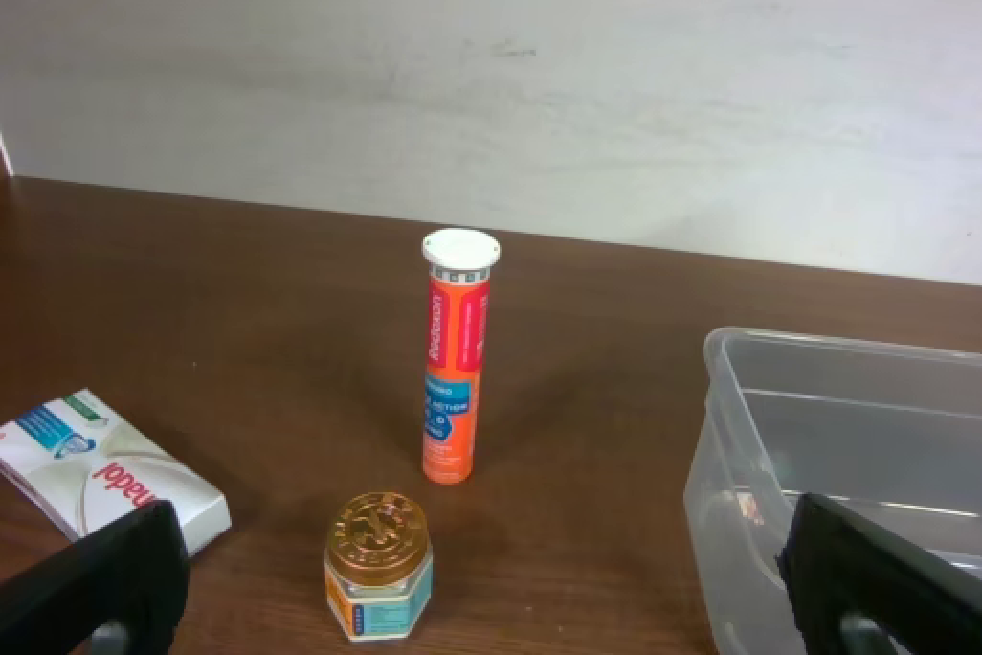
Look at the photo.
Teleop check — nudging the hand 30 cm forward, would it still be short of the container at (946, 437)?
No.

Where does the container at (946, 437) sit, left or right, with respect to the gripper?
Right.

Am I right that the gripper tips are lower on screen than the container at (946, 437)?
Yes.

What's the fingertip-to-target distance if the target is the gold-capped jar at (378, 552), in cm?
15.8 cm.

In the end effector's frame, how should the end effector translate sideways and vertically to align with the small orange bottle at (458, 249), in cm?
1.5 cm to the left / 2.5 cm down.

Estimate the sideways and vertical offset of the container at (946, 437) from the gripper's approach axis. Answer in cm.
23.5 cm to the right / 12.7 cm down.

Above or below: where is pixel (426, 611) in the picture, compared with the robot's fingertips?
Below.

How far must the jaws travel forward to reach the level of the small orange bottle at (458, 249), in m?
0.190 m.

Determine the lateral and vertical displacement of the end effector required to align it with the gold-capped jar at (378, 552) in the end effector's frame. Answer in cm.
4.3 cm to the left / 11.4 cm down.

